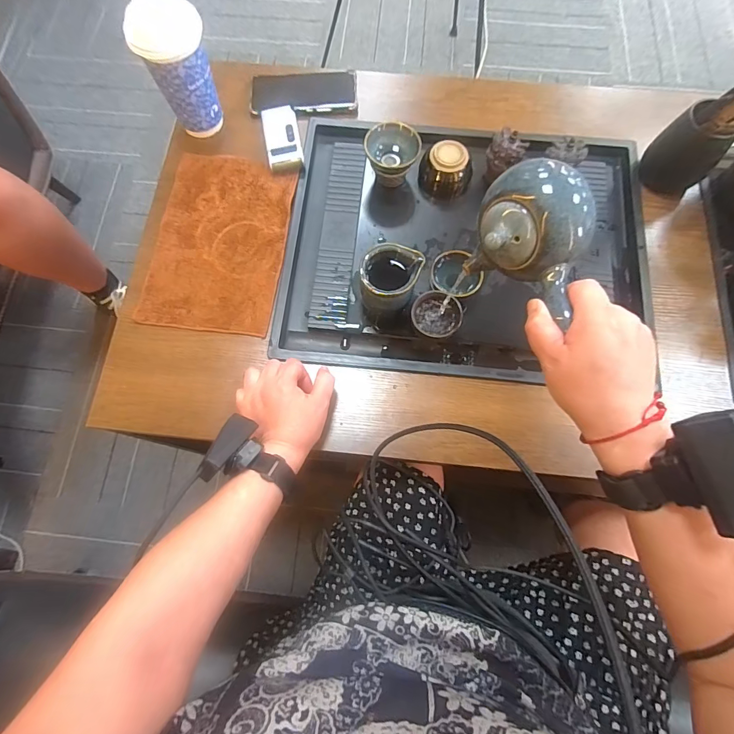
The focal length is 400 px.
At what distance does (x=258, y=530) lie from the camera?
363mm

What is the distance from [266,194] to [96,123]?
44.22 inches

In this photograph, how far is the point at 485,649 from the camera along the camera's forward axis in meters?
0.342

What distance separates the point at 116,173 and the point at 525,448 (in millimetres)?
1347

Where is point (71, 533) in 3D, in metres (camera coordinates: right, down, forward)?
(-0.677, 0.383, 0.896)

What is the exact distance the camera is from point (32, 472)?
94.3cm

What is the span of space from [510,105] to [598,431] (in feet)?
1.816

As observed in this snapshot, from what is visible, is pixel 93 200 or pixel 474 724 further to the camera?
pixel 93 200

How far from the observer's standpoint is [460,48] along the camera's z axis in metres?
1.344

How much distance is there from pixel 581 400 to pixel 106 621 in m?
0.361

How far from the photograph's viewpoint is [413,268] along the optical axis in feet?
1.521

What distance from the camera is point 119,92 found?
1.318 m

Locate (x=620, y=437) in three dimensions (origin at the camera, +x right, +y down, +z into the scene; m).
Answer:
(0.176, 0.050, 0.282)

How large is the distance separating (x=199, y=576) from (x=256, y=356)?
0.865ft

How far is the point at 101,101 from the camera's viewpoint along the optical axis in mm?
1295

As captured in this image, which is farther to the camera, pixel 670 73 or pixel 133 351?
pixel 670 73

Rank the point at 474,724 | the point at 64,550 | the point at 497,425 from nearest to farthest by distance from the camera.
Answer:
the point at 474,724
the point at 497,425
the point at 64,550

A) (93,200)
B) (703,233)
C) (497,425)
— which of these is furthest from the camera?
(93,200)

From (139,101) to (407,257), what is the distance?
4.516 ft

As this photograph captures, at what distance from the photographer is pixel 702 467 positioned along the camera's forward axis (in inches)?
9.43

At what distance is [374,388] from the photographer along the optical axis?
0.491m

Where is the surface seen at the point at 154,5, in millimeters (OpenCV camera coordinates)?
(-247, -418, 472)
